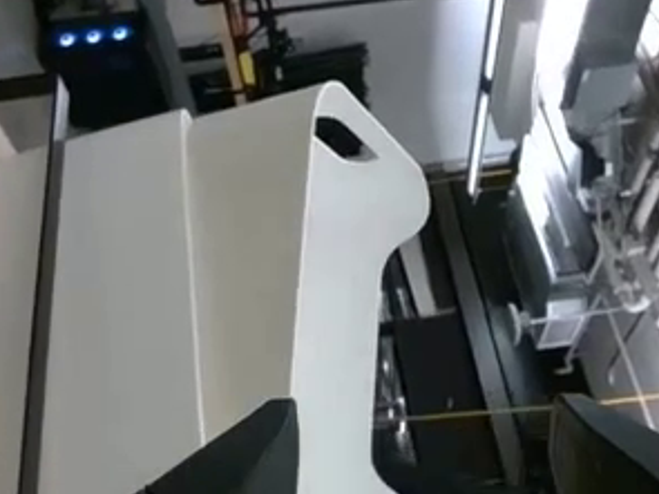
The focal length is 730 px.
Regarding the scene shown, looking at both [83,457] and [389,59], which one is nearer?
[83,457]

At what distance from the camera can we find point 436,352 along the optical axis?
205.25 inches

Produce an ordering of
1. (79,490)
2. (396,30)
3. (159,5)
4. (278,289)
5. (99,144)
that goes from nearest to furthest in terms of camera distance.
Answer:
(79,490) < (278,289) < (99,144) < (159,5) < (396,30)

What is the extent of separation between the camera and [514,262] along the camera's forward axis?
5.366 meters

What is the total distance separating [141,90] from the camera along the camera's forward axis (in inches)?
143.40

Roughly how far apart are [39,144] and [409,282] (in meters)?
5.120

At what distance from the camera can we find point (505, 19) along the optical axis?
4.729 meters

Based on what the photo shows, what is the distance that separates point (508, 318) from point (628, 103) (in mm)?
1771

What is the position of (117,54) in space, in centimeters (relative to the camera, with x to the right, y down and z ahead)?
(-99.1, -89.5, 351.4)

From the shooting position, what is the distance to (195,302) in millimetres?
261

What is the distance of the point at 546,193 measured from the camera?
5.130 meters

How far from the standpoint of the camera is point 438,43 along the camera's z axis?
4893mm

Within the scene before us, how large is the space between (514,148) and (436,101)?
701 millimetres

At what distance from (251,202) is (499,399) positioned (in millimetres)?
5068

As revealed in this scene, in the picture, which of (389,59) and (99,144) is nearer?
(99,144)

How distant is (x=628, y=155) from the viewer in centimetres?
426.5

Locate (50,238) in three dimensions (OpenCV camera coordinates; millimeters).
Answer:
(-102, -3, 270)

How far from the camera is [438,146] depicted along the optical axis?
536.5 cm

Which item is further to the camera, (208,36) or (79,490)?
(208,36)

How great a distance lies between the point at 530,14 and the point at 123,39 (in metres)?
2.630

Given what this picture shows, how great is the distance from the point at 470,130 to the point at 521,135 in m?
0.372

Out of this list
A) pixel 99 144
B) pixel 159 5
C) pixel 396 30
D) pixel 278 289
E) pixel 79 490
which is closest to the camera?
pixel 79 490

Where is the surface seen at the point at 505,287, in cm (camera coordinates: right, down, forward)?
(131.4, 30.2, 532.0)
